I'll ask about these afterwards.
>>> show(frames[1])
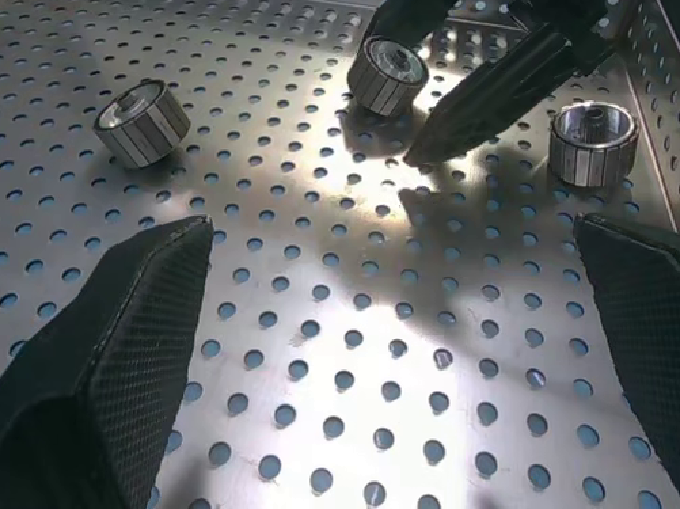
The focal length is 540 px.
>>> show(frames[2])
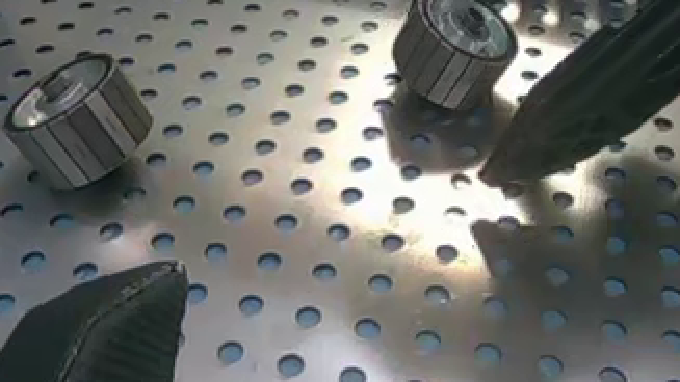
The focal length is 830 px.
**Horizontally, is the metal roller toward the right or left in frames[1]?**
Left.

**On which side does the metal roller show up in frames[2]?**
Left.

